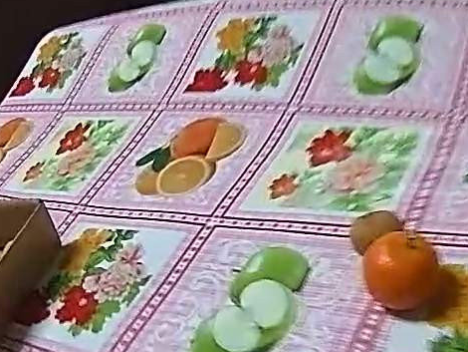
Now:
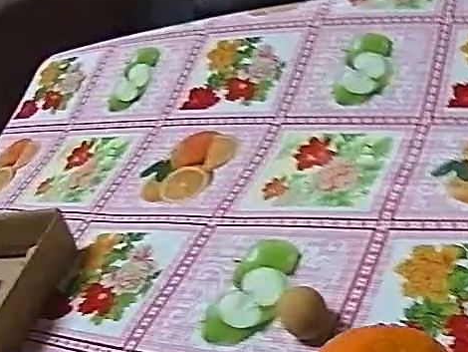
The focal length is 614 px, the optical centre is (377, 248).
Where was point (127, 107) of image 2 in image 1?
[128, 87]
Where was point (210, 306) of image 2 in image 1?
[202, 323]
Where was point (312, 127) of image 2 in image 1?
[328, 117]
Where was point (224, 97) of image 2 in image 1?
[233, 80]
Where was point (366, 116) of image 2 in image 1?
[391, 108]
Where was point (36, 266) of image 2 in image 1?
[12, 262]
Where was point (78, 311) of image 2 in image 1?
[55, 318]
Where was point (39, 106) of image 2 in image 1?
[35, 83]
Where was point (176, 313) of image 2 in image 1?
[163, 329]
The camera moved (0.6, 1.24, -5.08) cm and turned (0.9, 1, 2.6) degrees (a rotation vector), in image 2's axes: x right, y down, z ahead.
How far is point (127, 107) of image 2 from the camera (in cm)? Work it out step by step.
In image 1: (128, 87)
Lens distortion: too large to triangulate
Depth by eye ~ 55.3 cm
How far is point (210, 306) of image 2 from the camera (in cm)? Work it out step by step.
In image 1: (202, 323)
Lens distortion: too large to triangulate
Depth by eye ~ 34.6 cm
